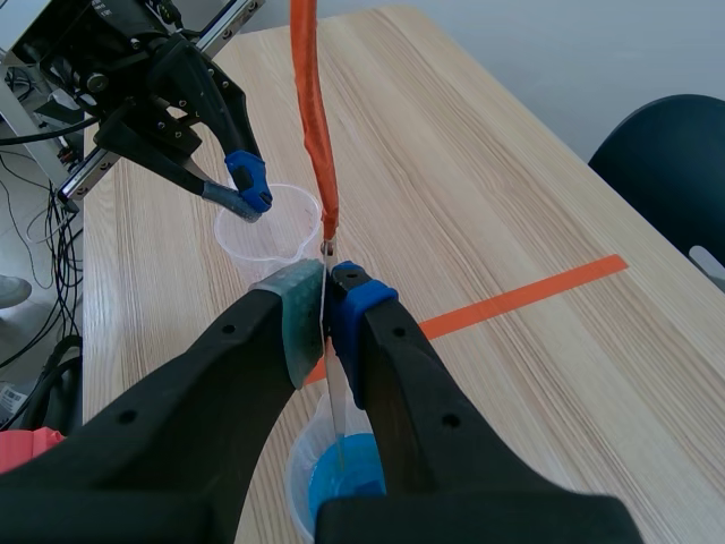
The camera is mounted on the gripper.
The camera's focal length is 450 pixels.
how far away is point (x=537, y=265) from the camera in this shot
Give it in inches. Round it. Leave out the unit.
18

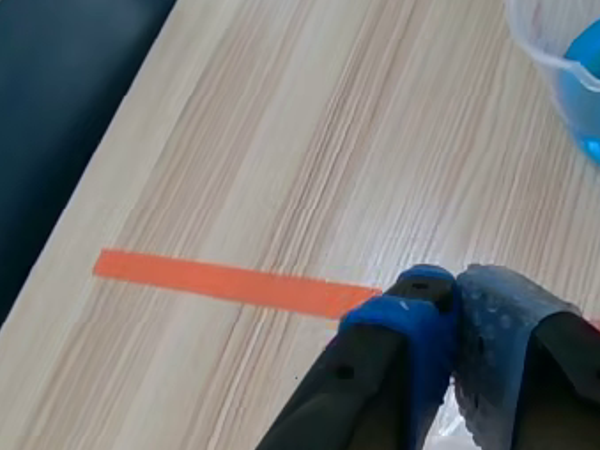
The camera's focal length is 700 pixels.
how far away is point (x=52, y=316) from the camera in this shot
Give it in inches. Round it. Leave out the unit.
19

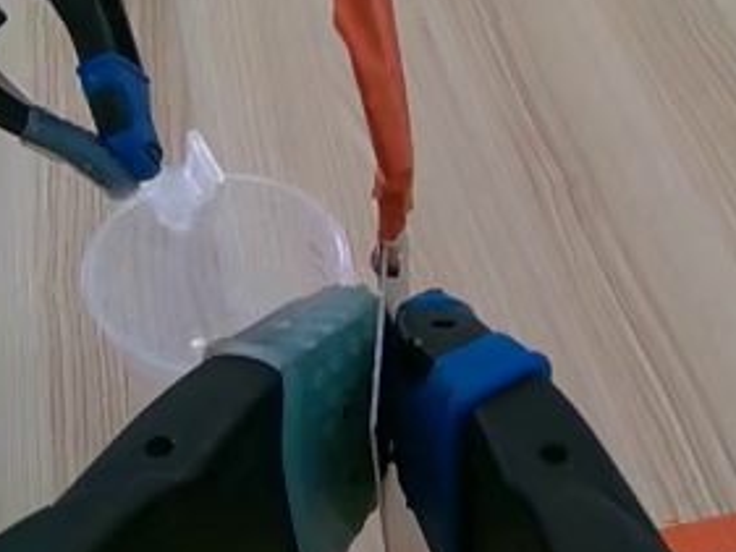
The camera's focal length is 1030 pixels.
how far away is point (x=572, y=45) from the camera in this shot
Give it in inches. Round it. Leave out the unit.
23

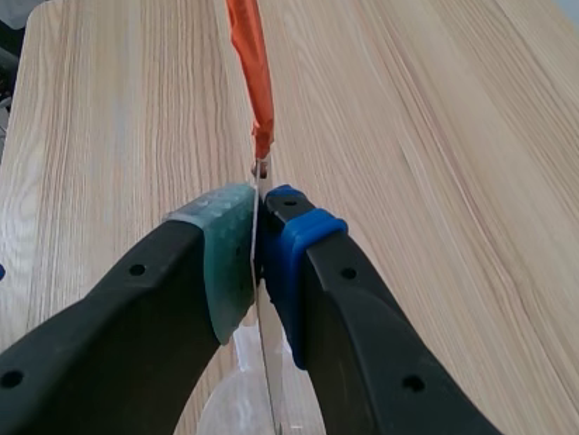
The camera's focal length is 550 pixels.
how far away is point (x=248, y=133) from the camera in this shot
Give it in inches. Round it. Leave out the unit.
20

